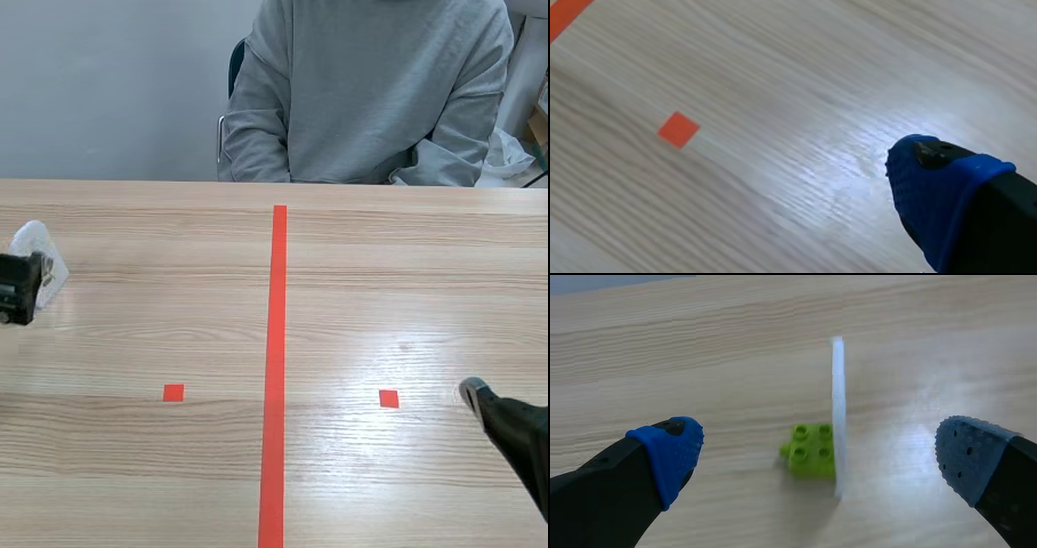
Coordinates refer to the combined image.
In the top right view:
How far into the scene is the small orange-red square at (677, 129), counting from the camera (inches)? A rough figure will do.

12 in

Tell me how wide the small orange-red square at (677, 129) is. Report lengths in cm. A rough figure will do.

2 cm

